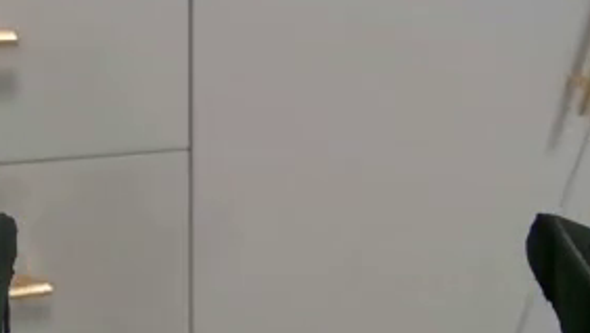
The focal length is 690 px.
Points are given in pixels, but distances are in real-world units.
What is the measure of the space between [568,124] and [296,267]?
1.024 ft

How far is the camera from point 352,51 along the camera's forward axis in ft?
2.003

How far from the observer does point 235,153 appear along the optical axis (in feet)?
2.024

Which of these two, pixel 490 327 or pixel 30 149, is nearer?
pixel 30 149

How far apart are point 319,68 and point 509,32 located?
18.1 centimetres

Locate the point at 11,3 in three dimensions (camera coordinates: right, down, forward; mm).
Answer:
(-206, -118, 492)

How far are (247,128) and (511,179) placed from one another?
307mm

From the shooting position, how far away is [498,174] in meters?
0.739

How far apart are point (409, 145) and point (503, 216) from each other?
0.167 metres

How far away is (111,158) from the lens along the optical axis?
577 mm

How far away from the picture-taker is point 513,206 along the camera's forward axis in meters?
0.770

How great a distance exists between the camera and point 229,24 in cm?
55.9

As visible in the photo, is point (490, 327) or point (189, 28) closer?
point (189, 28)

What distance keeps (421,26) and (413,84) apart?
0.054 m

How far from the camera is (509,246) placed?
0.799 meters

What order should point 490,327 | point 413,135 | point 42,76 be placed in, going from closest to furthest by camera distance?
point 42,76 < point 413,135 < point 490,327

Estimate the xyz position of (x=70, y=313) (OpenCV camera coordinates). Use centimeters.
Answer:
(-21.9, 14.2, 63.6)

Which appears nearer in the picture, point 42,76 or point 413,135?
point 42,76

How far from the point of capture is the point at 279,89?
0.602 meters

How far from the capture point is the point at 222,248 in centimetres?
66.2

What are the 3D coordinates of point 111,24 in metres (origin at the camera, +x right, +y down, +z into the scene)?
(-0.141, -0.108, 0.526)

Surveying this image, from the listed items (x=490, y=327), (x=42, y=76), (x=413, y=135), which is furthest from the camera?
(x=490, y=327)

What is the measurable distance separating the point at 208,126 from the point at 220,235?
11.7cm
